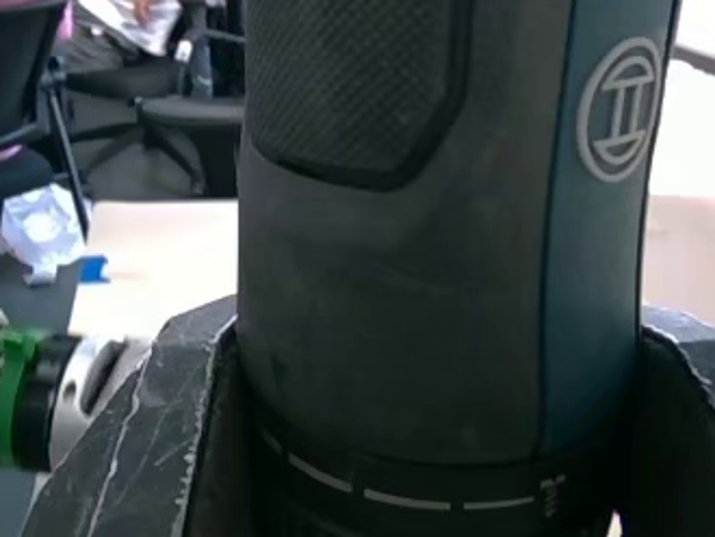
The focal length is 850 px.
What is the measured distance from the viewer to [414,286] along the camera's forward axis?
0.06m

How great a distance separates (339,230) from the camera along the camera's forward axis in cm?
6.5

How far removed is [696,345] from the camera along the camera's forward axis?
7.5 centimetres

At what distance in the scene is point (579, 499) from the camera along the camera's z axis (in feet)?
0.25

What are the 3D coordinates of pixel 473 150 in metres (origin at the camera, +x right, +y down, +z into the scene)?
(0.008, -0.008, 0.060)

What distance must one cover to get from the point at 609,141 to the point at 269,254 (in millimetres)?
29

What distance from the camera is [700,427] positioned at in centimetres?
6.8

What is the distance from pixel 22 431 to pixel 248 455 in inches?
10.77

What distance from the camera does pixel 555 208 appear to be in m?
0.06

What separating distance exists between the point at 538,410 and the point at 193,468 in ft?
0.09

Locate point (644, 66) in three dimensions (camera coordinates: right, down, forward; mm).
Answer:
(22, -15, 62)

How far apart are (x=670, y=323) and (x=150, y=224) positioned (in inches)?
25.53

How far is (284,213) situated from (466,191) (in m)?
0.02

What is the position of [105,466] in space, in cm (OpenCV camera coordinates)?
(-1.9, 1.5, 6.5)

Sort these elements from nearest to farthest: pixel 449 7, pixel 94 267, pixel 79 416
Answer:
pixel 449 7 < pixel 79 416 < pixel 94 267

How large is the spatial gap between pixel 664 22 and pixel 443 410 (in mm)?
34

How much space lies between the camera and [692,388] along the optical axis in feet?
0.23

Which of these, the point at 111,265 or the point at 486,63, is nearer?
the point at 486,63

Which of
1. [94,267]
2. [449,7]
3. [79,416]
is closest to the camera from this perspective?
[449,7]

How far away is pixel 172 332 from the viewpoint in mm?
83

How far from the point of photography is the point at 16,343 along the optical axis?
0.33 meters

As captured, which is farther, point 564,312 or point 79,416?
point 79,416

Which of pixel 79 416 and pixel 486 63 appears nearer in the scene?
pixel 486 63
